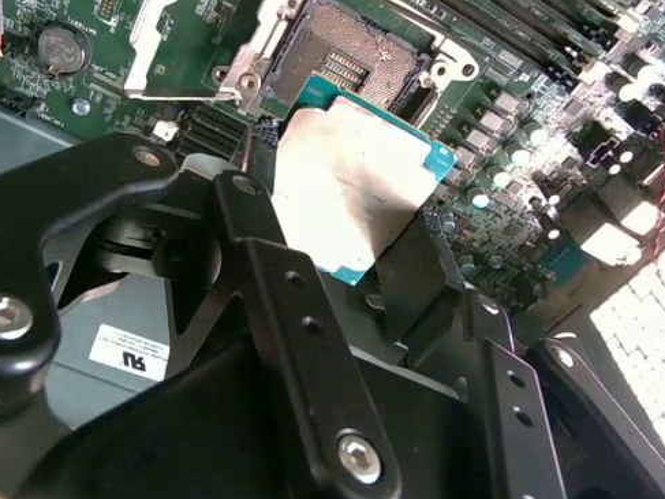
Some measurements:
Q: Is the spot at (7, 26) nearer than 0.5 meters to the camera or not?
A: Yes
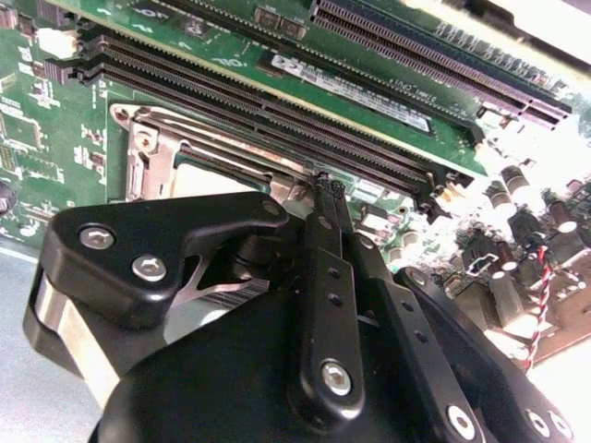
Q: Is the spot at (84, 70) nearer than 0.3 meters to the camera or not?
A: Yes
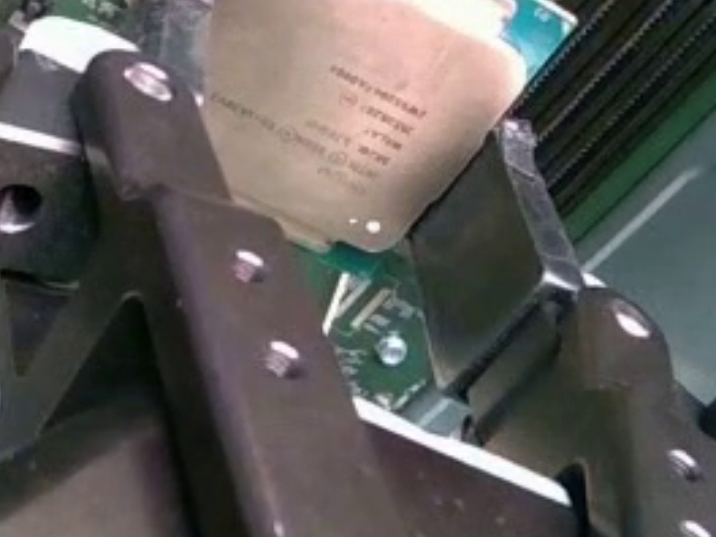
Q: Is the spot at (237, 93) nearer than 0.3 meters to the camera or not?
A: Yes
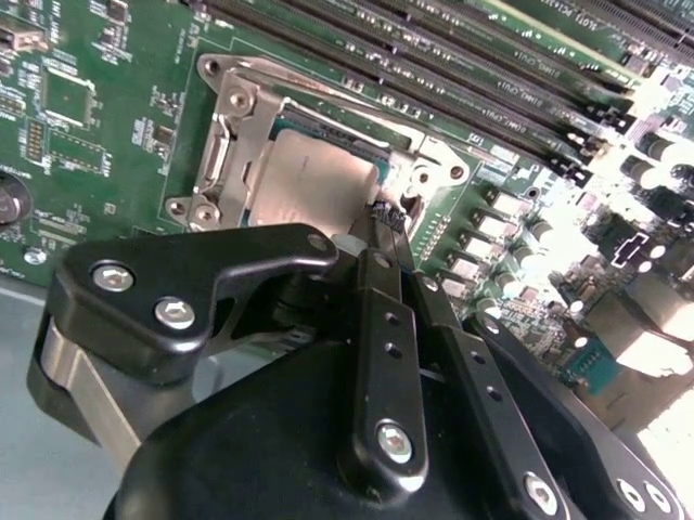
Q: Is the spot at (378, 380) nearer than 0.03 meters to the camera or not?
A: No
